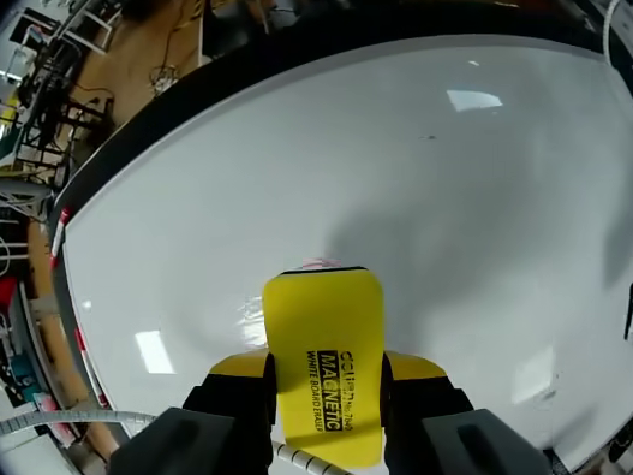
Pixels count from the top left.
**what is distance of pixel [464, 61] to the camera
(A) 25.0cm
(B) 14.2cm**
(B) 14.2cm

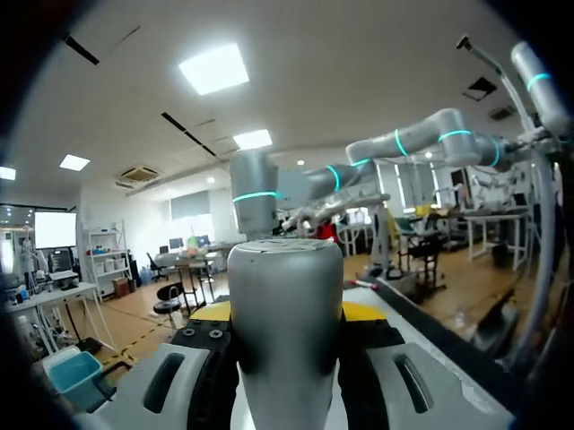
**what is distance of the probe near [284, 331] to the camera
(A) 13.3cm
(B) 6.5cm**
(B) 6.5cm

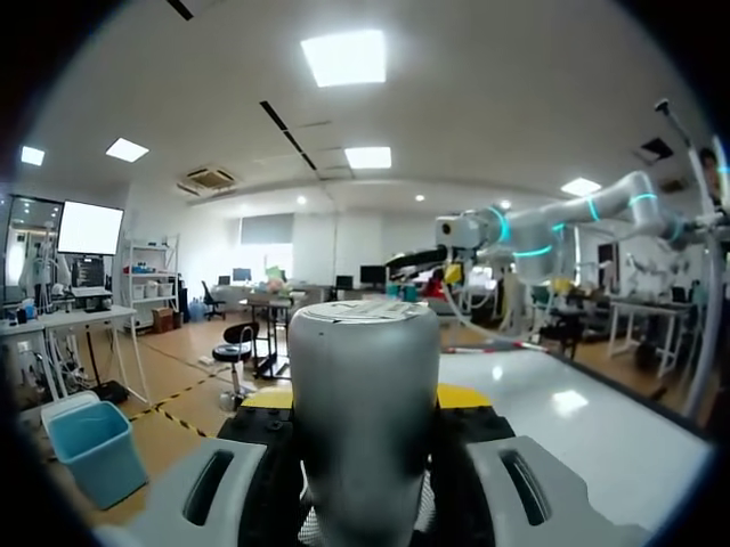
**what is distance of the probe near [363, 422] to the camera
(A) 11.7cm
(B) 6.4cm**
(B) 6.4cm

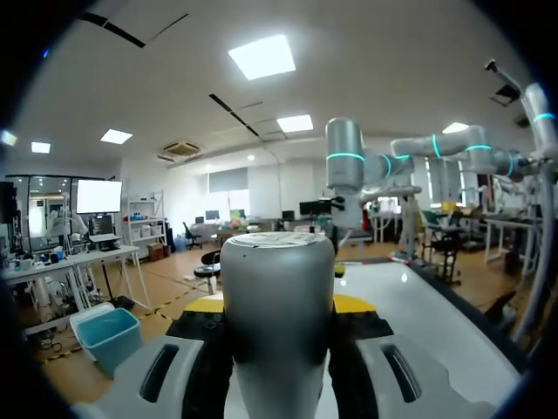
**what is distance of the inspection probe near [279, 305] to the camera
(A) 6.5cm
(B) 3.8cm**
(A) 6.5cm

